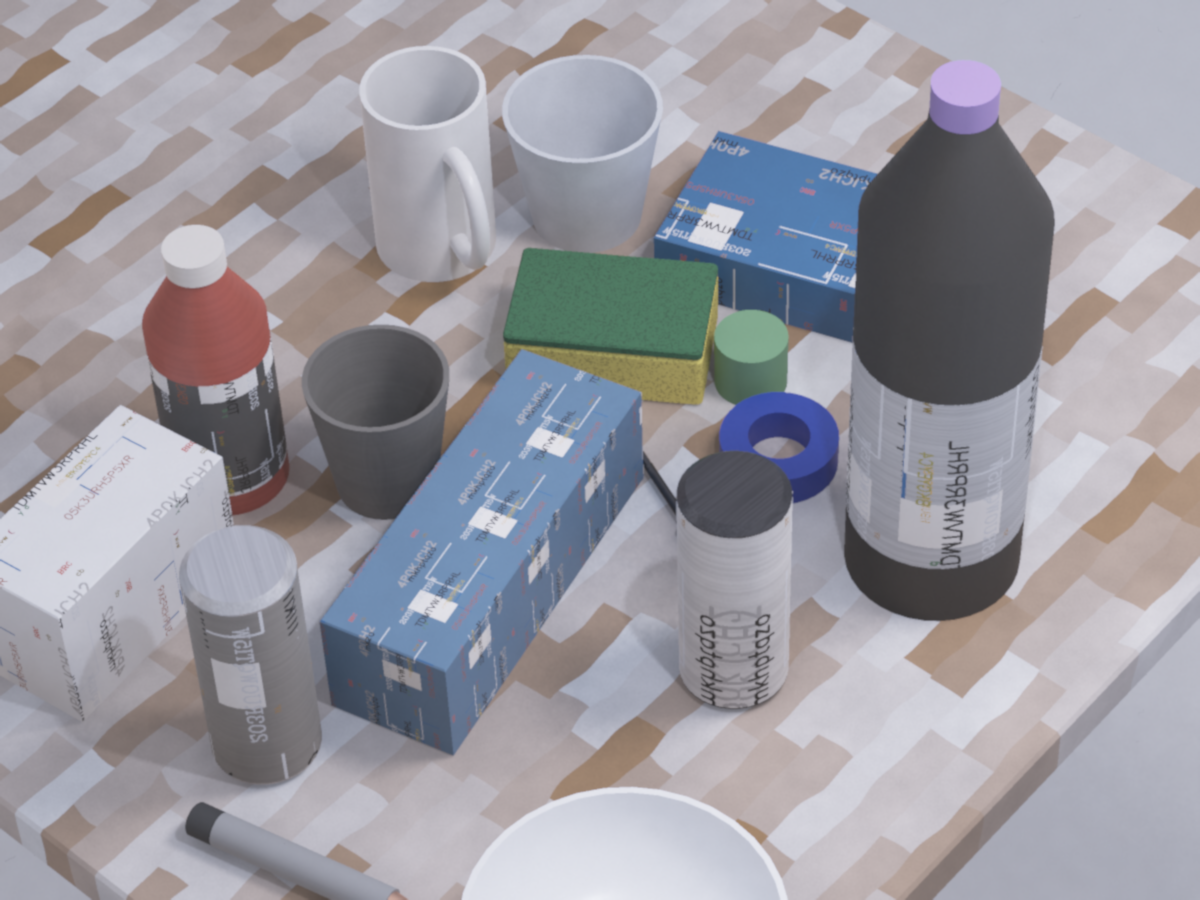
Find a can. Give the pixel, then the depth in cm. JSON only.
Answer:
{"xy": [734, 578], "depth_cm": 149.5}

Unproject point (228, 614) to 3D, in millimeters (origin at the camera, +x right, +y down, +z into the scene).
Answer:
(-165, 73, 1452)

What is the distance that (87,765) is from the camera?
1560 millimetres

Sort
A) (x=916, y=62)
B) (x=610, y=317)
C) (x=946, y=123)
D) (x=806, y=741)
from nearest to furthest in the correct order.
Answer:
1. (x=946, y=123)
2. (x=806, y=741)
3. (x=610, y=317)
4. (x=916, y=62)

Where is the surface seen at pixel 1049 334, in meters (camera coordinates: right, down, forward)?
(0.239, -0.061, 1.736)

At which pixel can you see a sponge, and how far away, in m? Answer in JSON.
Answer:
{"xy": [618, 319], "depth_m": 1.695}

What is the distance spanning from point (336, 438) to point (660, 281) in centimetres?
20.9

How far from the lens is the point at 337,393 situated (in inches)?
65.18

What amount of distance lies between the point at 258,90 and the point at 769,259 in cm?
34.5

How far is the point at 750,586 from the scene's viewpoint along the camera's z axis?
1.501m

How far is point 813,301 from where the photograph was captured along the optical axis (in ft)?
5.656

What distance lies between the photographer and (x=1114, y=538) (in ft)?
5.375

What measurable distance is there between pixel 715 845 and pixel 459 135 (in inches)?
16.86

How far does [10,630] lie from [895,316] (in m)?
0.449

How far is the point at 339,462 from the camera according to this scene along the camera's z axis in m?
1.629

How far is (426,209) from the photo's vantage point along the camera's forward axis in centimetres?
173.5

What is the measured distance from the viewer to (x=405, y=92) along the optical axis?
1.755 metres

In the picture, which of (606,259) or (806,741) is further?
(606,259)

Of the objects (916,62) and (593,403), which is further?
(916,62)
